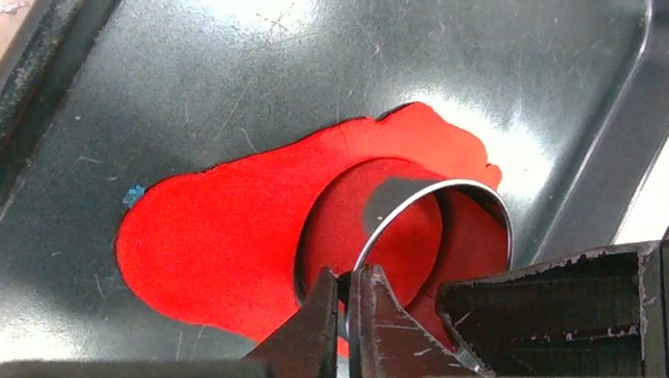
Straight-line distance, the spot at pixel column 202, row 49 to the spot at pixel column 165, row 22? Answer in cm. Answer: Somewhere around 1.1 centimetres.
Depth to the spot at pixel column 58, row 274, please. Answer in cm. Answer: I'd say 13.3 centimetres.
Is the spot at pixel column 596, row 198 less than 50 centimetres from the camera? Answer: Yes.
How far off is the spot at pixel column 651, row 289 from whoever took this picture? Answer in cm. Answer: Around 12.4 centimetres.
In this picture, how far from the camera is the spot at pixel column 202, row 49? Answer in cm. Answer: 14.0 centimetres, roughly.
